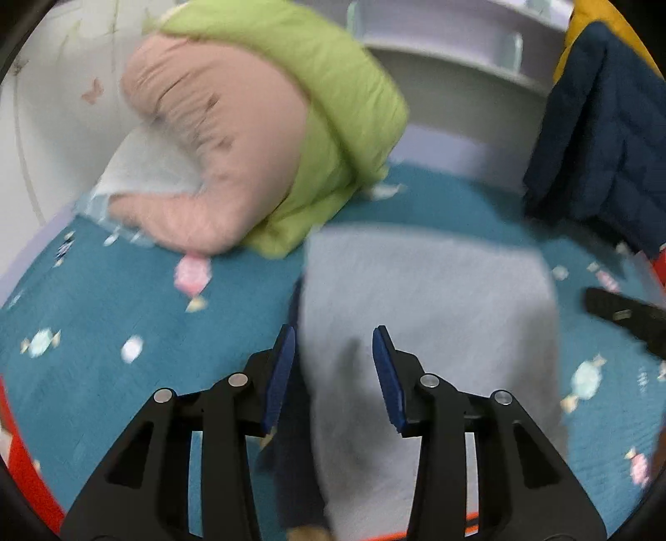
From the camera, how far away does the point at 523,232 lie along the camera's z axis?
0.54 meters

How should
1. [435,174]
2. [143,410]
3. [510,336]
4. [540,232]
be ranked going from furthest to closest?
[435,174] > [540,232] > [510,336] > [143,410]

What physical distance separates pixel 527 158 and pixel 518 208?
0.19 m

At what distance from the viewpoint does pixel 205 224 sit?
0.36 m

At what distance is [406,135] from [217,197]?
2.091 feet

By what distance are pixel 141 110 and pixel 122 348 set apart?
0.43 m

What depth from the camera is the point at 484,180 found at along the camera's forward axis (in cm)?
71.7

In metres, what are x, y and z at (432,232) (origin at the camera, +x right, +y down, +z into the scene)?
(0.207, -0.078, 0.503)

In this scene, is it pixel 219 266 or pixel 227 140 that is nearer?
pixel 227 140

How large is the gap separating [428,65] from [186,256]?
2.595ft

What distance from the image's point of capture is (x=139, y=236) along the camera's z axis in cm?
44.5

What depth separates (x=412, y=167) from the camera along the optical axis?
776mm

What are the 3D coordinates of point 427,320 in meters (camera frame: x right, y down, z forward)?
(0.062, 0.034, 0.160)

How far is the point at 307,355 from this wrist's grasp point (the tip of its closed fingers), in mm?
25

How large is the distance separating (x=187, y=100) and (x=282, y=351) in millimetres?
397

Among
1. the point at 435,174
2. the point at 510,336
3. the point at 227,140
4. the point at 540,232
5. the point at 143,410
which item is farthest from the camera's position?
the point at 435,174

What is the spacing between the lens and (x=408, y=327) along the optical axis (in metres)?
0.16

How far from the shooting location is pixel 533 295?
16.9 cm

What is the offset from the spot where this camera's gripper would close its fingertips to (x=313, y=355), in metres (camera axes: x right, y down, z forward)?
(-0.012, 0.016, 0.013)

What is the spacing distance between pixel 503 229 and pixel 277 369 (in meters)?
0.65

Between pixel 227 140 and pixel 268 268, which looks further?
pixel 268 268

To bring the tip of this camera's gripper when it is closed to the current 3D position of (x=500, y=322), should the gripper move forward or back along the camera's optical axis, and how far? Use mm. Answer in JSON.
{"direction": "forward", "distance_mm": 28}

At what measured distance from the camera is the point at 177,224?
377 mm

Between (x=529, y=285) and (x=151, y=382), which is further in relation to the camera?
(x=151, y=382)

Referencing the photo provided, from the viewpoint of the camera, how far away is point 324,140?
1.273ft

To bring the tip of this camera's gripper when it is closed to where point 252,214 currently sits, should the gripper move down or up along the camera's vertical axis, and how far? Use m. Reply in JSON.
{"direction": "up", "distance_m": 0.118}

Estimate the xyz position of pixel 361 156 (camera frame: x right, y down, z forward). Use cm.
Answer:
(5.0, -20.7, 43.2)
